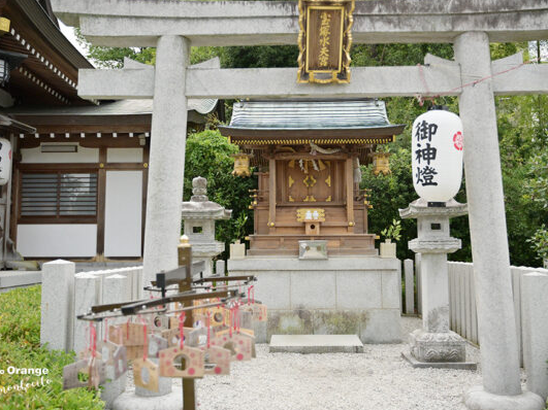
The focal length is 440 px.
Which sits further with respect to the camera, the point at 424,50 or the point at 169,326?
the point at 424,50

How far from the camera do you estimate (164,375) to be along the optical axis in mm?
2129

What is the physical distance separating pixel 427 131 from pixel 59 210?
398 inches

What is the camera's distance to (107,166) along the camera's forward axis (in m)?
11.8

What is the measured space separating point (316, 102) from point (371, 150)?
6.25 ft

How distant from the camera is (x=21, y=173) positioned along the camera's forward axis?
38.5ft

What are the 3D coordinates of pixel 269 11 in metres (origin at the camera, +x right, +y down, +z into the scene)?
(-0.04, -2.20, 4.98)

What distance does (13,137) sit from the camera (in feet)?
37.7

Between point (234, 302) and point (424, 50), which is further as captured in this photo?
point (424, 50)

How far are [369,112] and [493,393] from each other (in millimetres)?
6865

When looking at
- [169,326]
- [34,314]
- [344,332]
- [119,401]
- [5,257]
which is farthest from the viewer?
[5,257]

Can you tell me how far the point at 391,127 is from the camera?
8.81 metres

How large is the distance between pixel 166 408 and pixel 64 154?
932cm

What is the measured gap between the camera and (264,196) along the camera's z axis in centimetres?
1011

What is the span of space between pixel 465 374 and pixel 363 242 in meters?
3.69

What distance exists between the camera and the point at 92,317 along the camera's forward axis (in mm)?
2422

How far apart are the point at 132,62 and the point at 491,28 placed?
4.14 m

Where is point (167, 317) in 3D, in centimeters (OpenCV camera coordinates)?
(-73, 78, 303)

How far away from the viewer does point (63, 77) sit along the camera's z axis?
1121cm

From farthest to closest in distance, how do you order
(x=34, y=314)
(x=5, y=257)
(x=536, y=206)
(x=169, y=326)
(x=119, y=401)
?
(x=536, y=206) > (x=5, y=257) > (x=34, y=314) > (x=119, y=401) > (x=169, y=326)

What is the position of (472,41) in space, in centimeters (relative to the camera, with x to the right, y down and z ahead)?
(225, -185, 486)

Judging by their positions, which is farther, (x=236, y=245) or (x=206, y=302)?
(x=236, y=245)

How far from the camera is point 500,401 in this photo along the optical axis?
13.9ft
